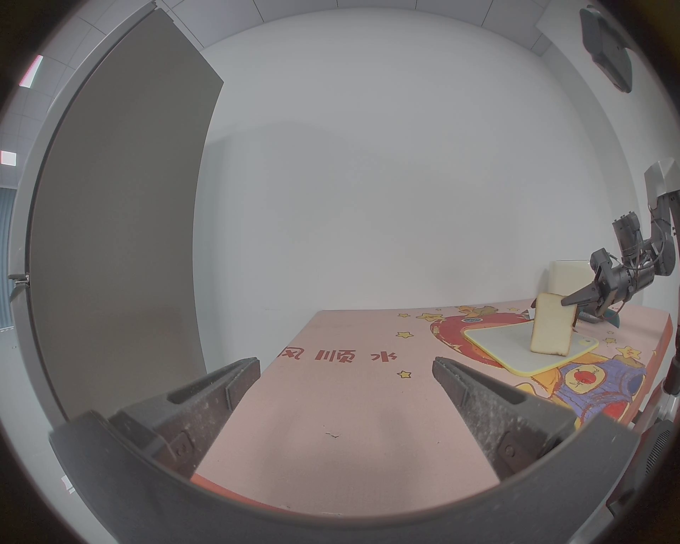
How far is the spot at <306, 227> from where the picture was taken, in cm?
Roughly 61.8 cm.
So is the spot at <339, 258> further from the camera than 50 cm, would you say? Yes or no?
Yes.
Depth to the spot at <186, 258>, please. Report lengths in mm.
The camera is 418 mm from the spot at <186, 258>.
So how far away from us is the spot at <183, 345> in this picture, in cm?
The camera is 38.7 cm from the spot at <183, 345>.
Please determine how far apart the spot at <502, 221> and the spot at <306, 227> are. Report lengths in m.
I'd say 0.759 m.
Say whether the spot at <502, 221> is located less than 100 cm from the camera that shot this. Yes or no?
Yes.
